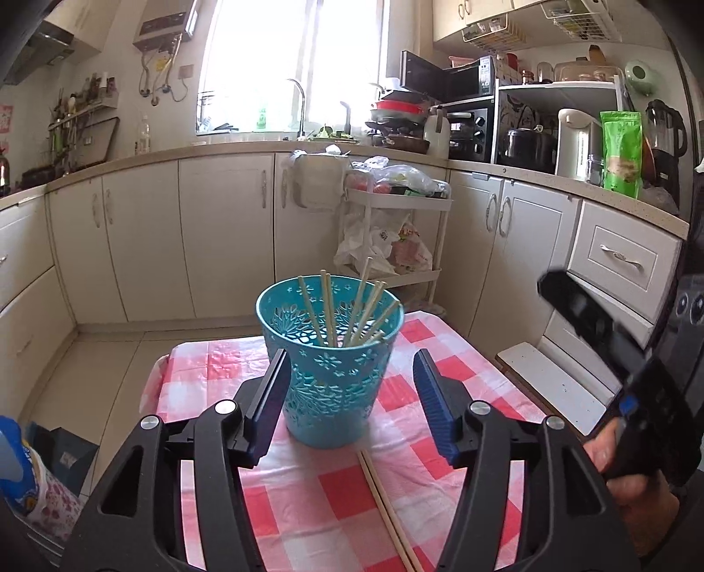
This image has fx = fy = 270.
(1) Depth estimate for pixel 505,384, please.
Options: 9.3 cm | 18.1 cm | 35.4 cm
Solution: 35.4 cm
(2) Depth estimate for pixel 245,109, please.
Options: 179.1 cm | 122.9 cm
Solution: 122.9 cm
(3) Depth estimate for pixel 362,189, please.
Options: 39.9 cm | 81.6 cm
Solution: 81.6 cm
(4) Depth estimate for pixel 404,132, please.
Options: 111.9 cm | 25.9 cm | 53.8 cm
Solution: 111.9 cm
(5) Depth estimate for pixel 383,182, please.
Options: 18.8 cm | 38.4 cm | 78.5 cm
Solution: 78.5 cm
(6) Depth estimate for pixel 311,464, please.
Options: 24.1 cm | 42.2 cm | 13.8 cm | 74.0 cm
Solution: 24.1 cm
